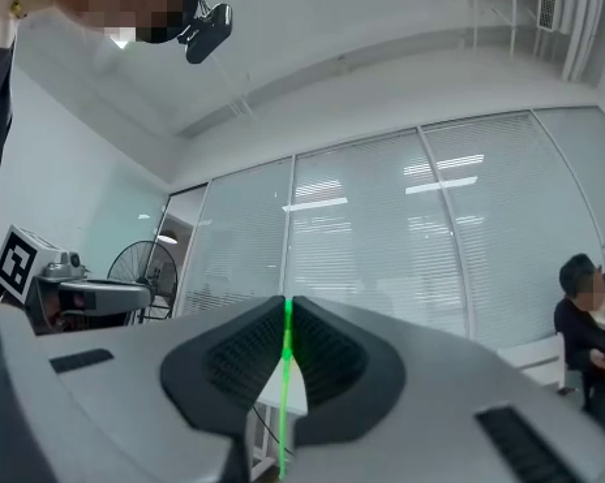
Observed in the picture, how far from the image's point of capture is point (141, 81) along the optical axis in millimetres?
1510

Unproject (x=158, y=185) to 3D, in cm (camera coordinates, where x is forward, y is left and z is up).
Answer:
(217.5, 194.4, 69.0)

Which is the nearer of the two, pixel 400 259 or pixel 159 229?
pixel 400 259

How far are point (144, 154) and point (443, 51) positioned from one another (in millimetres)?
3972

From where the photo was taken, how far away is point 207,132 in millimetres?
2516

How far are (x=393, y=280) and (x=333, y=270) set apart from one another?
0.353 metres

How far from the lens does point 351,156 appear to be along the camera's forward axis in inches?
55.87

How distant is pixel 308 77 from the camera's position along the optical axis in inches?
70.98

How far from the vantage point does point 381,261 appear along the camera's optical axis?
1.129m

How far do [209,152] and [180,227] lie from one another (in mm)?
1052

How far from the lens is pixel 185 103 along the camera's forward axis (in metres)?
1.970

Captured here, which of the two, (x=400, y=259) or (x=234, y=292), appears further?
(x=234, y=292)

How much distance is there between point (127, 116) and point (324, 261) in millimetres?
3068

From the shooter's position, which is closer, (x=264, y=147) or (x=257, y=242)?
(x=257, y=242)

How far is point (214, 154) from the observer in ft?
7.124

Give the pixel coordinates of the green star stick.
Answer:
[284, 387]

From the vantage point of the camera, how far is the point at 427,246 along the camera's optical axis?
1040 mm

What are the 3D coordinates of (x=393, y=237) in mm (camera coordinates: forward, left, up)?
(1138, -540, 11)
